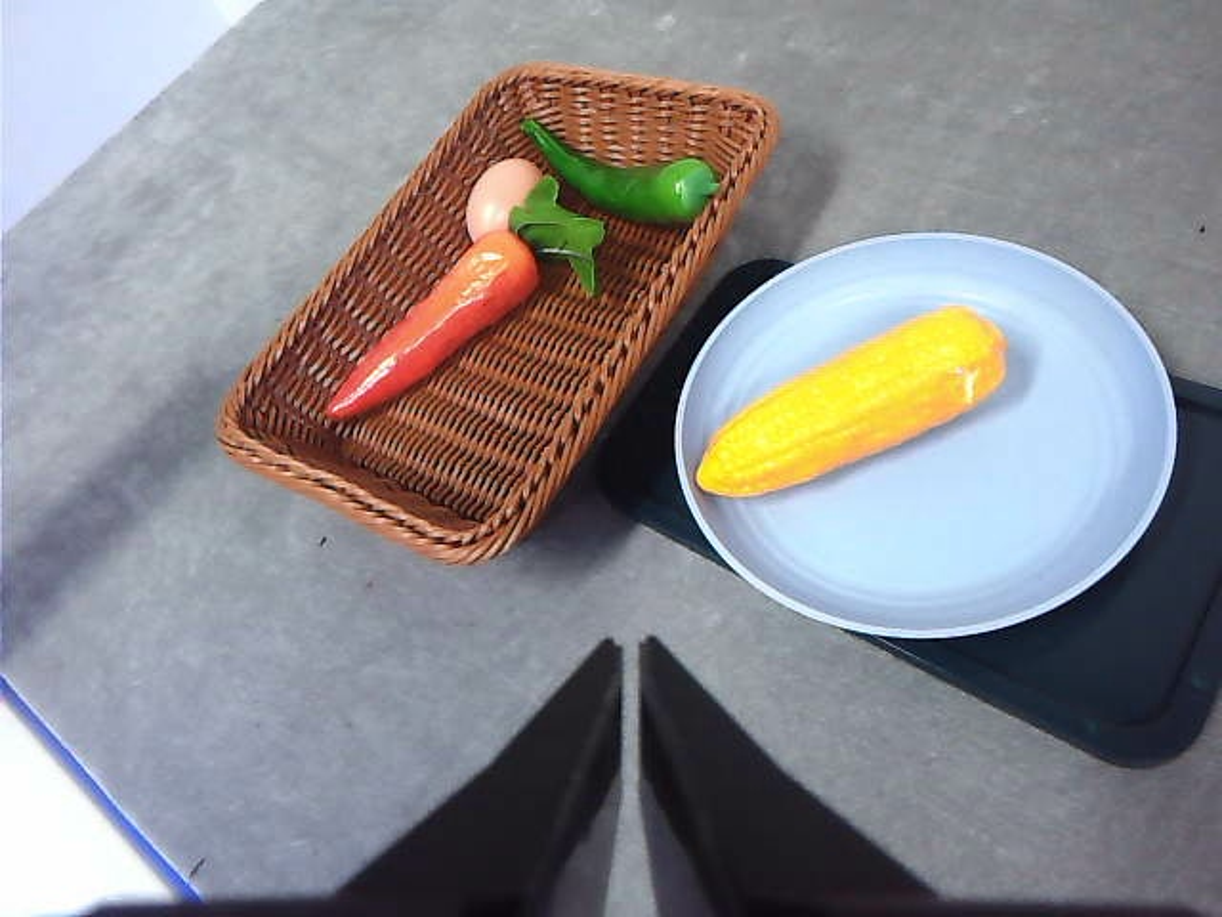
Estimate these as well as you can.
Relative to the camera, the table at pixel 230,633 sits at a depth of 0.441 m.
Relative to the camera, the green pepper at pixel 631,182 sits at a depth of 0.464 m.
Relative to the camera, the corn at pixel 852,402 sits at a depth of 0.354 m.
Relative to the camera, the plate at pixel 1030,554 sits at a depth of 0.342 m.
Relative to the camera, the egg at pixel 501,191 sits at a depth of 0.483 m.
